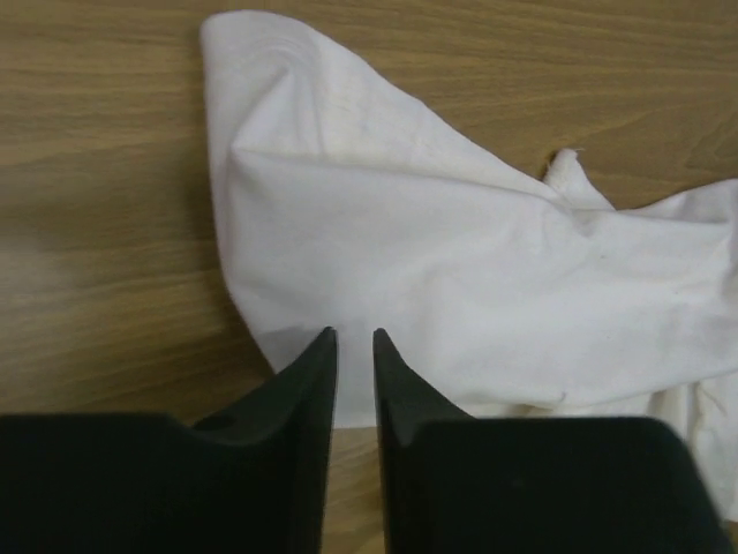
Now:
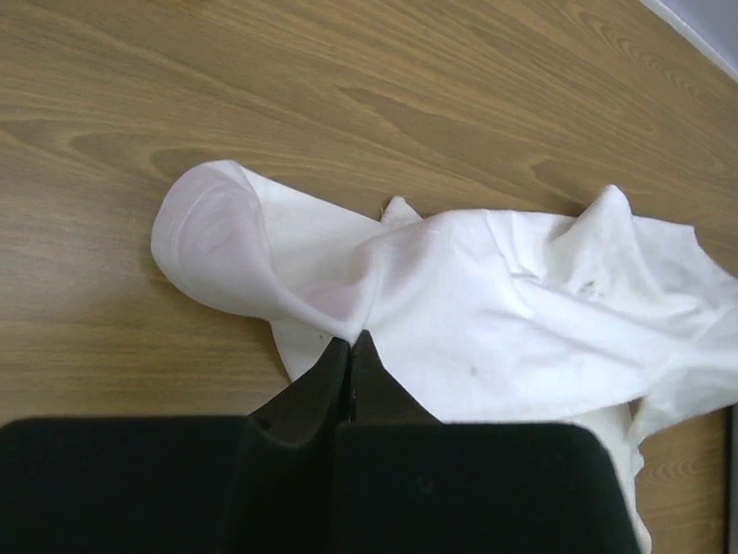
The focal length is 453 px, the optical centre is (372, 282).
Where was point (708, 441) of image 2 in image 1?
out of view
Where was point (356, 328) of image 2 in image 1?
moved
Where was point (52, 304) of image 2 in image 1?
out of view
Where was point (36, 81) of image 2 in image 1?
out of view
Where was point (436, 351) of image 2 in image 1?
out of view
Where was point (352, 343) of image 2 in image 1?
on the gripper
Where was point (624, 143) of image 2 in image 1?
[580, 37]
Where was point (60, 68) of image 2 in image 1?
out of view
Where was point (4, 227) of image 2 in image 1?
out of view
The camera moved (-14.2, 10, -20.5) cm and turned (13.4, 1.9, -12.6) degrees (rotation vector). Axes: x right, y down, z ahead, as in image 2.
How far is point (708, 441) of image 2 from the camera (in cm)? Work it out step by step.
Same point in image 1: out of view, so can't triangulate
Depth ≈ 54.2 cm
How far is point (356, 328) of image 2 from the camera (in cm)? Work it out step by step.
Same point in image 1: it moved, so can't triangulate
Depth ≈ 15.2 cm
